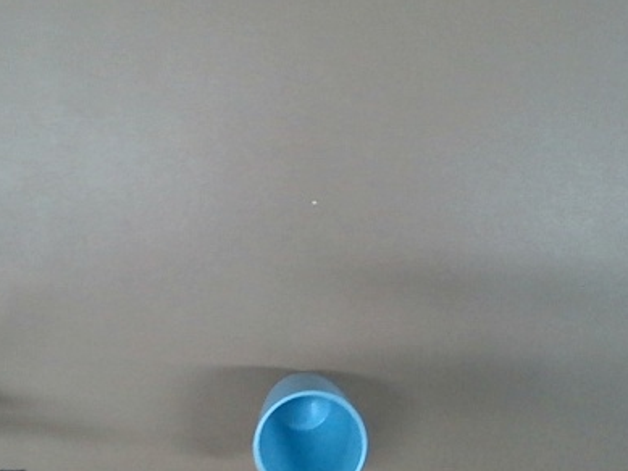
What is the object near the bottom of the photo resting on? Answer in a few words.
A plain greyish-brown surface
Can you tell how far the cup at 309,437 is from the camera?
20.3 inches
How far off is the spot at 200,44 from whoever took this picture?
20.4 inches
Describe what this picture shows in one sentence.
A blue cup sits near the bottom edge of an otherwise mostly bare greyish-brown surface, with soft shadows around it and a tiny white speck near the middle.
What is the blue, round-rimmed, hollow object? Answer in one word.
Cup
